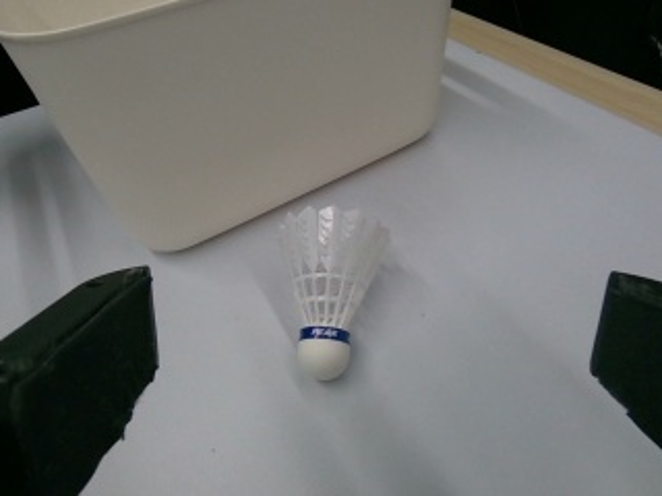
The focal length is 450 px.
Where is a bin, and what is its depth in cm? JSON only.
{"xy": [232, 102], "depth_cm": 23.4}
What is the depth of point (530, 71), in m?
0.43
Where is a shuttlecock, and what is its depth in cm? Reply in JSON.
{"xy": [329, 284], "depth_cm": 22.4}
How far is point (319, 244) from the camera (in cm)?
22.7
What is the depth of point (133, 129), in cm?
21.7
